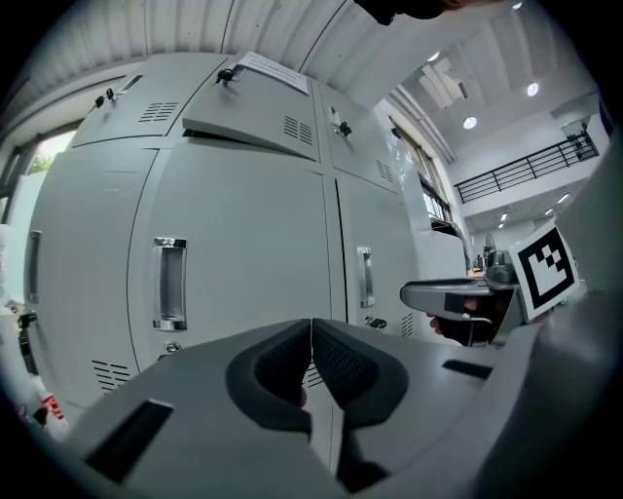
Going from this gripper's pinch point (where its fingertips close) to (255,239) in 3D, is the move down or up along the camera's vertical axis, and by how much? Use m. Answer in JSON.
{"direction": "up", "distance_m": 0.063}

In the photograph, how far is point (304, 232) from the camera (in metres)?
0.231

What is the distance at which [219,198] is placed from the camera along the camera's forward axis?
0.178 meters

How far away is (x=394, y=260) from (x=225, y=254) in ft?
1.152

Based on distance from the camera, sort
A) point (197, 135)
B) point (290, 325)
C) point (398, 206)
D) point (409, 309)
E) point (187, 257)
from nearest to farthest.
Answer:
point (290, 325), point (187, 257), point (197, 135), point (409, 309), point (398, 206)

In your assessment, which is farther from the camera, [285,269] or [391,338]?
[285,269]

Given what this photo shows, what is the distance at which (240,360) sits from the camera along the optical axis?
5.4cm

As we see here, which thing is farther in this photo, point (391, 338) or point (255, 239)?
point (255, 239)

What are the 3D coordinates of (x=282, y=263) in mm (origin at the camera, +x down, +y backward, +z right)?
(25, -206, -37)

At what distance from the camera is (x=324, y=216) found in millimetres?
256

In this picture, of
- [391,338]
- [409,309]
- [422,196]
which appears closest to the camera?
[391,338]

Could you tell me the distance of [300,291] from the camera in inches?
8.26

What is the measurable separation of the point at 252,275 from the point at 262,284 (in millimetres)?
17

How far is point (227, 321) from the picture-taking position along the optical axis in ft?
0.512

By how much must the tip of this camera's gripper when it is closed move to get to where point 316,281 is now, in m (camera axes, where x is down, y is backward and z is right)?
(0.001, -0.116, 0.004)

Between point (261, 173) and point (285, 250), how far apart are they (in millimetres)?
129

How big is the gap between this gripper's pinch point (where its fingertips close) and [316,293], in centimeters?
11.4

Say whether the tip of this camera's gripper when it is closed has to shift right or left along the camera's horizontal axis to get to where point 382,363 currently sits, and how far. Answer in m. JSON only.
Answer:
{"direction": "right", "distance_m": 0.024}

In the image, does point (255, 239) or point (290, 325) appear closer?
point (290, 325)

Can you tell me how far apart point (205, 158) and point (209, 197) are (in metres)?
0.070

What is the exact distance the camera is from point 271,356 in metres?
0.064

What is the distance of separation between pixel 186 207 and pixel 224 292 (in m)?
0.122

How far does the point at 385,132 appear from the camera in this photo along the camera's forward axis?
26.76 inches

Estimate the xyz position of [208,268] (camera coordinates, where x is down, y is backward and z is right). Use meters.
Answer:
(0.027, -0.158, -0.122)

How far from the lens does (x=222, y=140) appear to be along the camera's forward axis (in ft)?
0.634

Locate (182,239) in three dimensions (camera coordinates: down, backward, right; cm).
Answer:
(-0.8, -14.8, -15.5)

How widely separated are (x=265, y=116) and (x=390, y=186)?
381 mm
